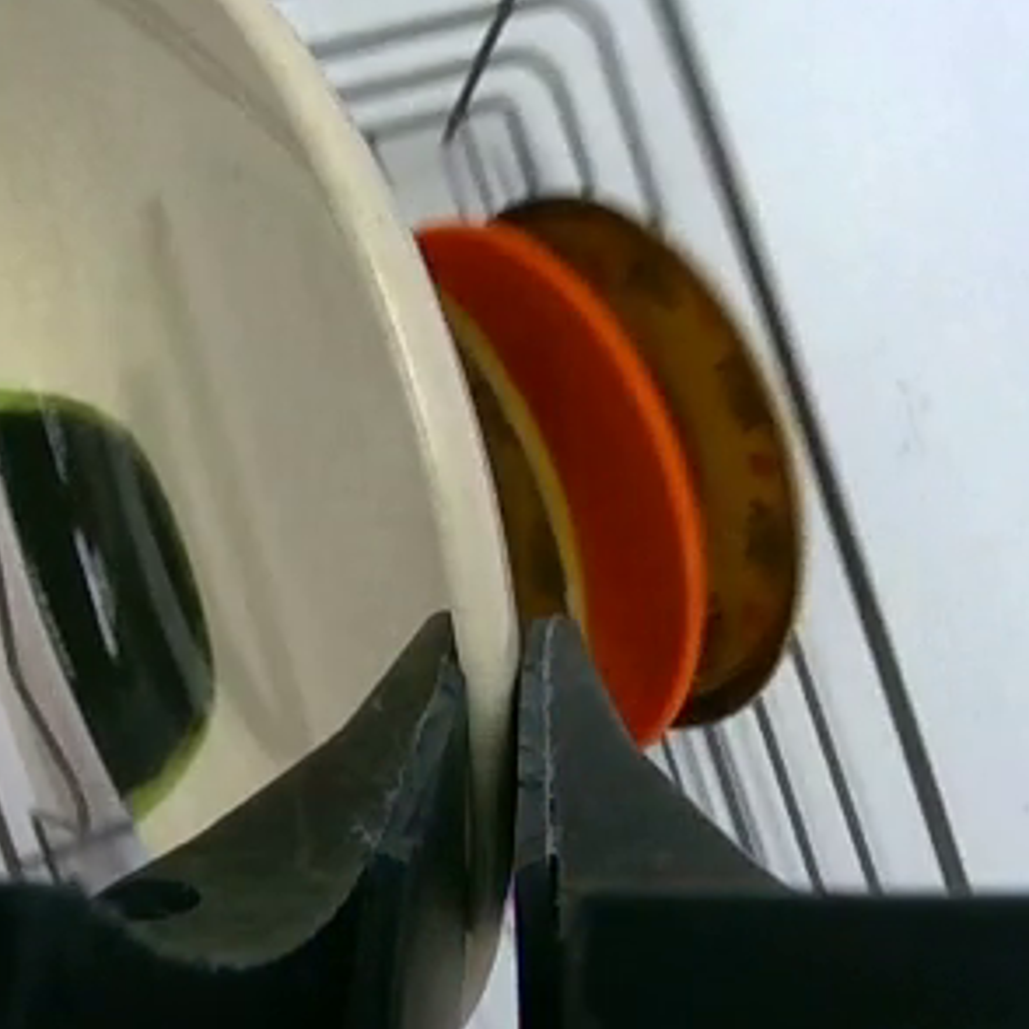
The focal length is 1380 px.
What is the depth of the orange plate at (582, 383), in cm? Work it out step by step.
Physical size ≈ 11.7 cm
Opposite edges: (499, 224), (691, 678)
Size in the image = √((691 − 499)² + (678 − 224)²) = 493 px
Depth = focal length × physical size ÷ size in the image = 1380 × 11.7 ÷ 493 = 32.8 cm
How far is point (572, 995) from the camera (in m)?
0.03
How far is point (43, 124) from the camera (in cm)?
19.6
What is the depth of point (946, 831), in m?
0.48
